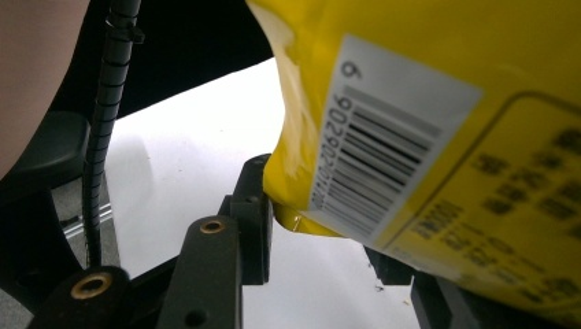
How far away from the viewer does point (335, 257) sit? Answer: 20.6cm
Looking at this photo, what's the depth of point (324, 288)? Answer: 19.3cm
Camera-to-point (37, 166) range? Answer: 21.9cm
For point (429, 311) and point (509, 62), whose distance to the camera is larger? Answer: point (429, 311)
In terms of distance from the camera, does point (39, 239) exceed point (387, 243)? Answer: yes
